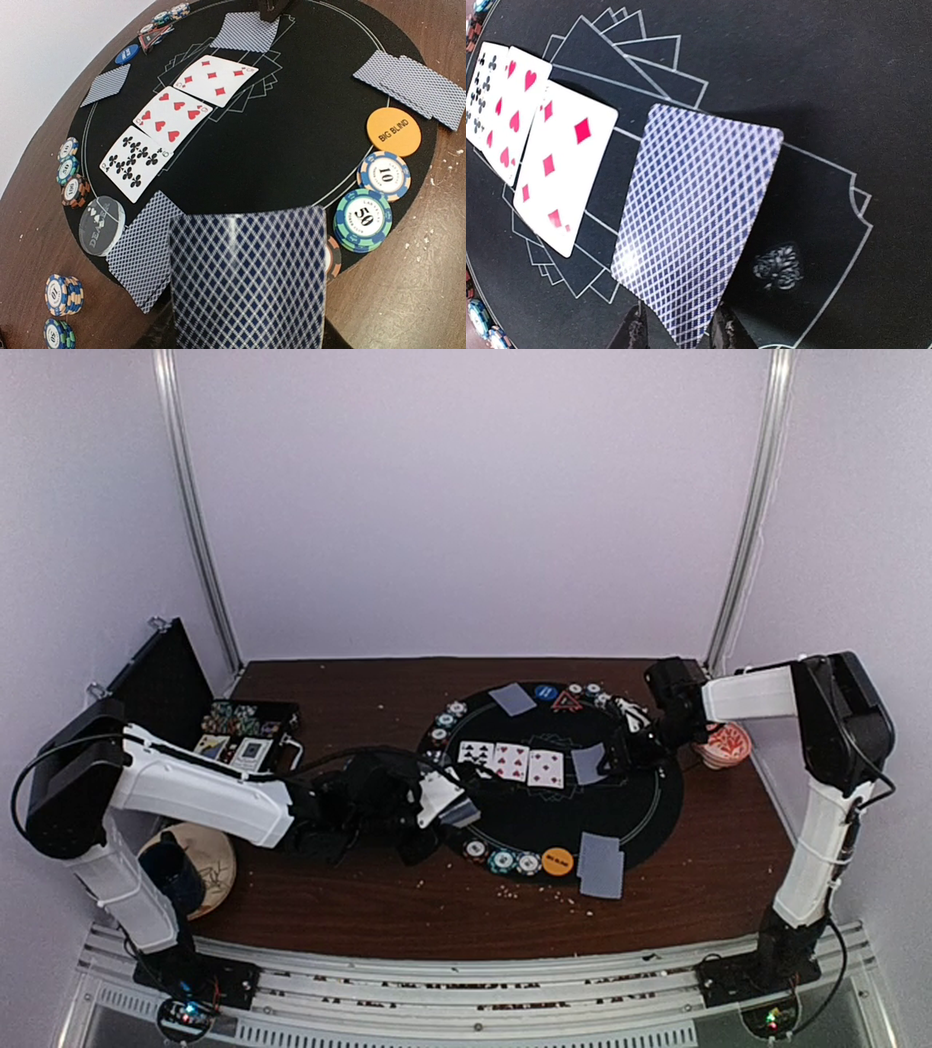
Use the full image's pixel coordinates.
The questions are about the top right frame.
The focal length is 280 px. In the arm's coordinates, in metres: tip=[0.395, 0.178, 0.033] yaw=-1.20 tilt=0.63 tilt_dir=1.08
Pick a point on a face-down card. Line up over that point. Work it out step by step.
Face-down card: pixel (696, 227)
Where the gripper would land: (685, 311)
Offset right in the image ≈ 0.005 m
Offset up in the image ≈ 0.034 m
Image right, in the arm's axes = (cos(yaw), sin(yaw)) = (cos(-1.20), sin(-1.20)) = (0.362, -0.932)
Image up, in the arm's axes = (-sin(yaw), cos(yaw)) = (0.932, 0.362)
Move = offset right · image right + offset up · image up = 0.005 · (0.362, -0.932) + 0.034 · (0.932, 0.362) = (0.033, 0.008) m
Goal = tip + move = (0.395, 0.178) + (0.033, 0.008) = (0.428, 0.186) m
Distance to move = √(0.033² + 0.008²) = 0.034 m
Lined up already (within 0.02 m)? 0.034 ≥ 0.02, so no
